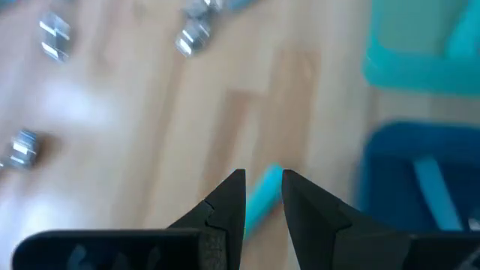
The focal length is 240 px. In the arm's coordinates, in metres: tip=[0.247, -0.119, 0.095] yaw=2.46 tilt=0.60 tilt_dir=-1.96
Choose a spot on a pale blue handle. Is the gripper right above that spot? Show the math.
Pale blue handle: at (258, 202)
Where the gripper would land: (277, 185)
Gap right in the picture ~ -0.016 m
Gap up in the picture ~ -0.014 m
Picture right, in the arm's axes = (cos(yaw), sin(yaw)) = (cos(2.46), sin(2.46)) = (-0.777, 0.630)
Picture up, in the arm's axes = (-sin(yaw), cos(yaw)) = (-0.630, -0.777)
Move = gap right * picture right + gap up * picture up = -0.016 * (-0.777, 0.630) + (-0.014) * (-0.630, -0.777) = (0.021, 0.001) m
Target = tip + move = (0.247, -0.119) + (0.021, 0.001) = (0.268, -0.118) m
Distance to move = sqrt(0.021**2 + 0.001**2) = 0.021 m
Lined up (within 0.02 m)? 0.021 >= 0.02, so no
